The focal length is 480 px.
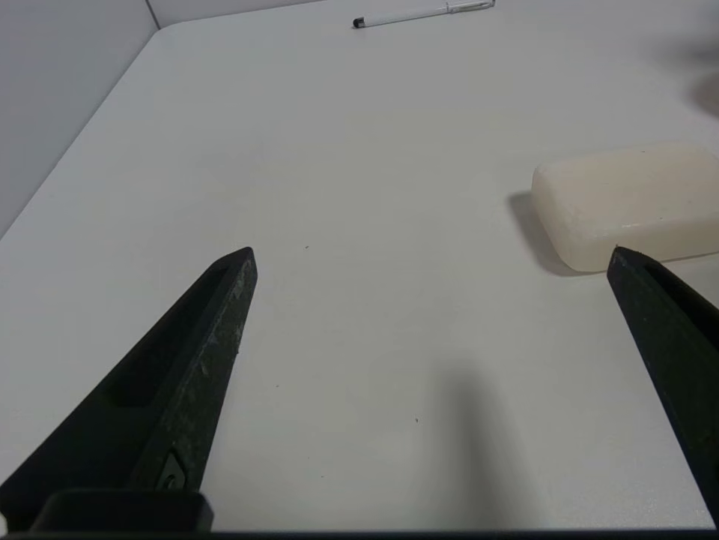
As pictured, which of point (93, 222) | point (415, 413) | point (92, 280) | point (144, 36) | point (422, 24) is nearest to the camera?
point (415, 413)

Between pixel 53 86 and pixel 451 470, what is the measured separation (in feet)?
1.40

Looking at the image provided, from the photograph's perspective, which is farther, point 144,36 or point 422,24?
point 144,36

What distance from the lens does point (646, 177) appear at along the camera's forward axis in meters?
0.21

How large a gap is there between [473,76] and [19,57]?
0.34m

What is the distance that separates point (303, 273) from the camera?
9.92 inches

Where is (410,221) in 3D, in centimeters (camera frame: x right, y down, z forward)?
(2.9, -2.7, 26.6)

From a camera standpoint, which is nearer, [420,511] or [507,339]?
[420,511]

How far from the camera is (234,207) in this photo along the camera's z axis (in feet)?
1.00

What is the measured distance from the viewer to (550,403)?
177 millimetres

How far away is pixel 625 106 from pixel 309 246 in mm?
229

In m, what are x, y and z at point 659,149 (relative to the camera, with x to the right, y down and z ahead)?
(0.145, -0.058, 0.222)

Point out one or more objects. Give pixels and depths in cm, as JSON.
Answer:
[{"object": "cream soap-like block", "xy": [644, 202], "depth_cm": 20.1}]

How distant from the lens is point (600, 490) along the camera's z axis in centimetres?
15.3

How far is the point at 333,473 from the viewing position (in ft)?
0.57

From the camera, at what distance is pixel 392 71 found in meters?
0.41

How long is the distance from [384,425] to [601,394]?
3.27 inches

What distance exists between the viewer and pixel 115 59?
501mm
